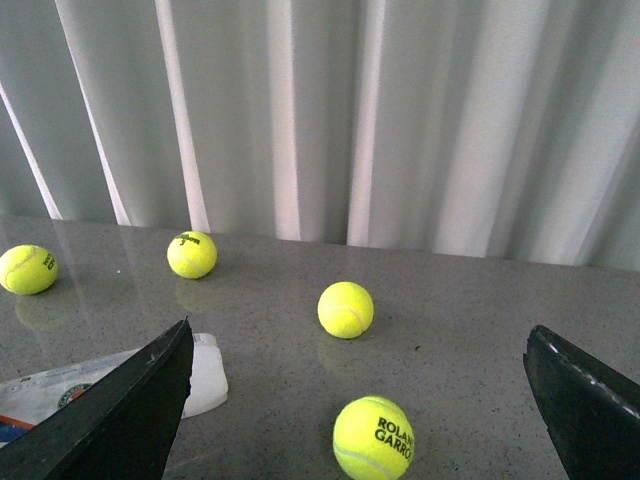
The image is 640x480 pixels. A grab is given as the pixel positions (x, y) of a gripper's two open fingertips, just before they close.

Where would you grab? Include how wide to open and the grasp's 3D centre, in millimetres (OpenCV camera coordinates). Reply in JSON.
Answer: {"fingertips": [[160, 261], [223, 251]], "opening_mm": 88, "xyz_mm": [-184, 16, 573]}

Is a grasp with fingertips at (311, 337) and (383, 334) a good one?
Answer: No

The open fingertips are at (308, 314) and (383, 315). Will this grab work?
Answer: Yes

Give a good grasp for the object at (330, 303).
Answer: [[311, 312], [379, 312]]

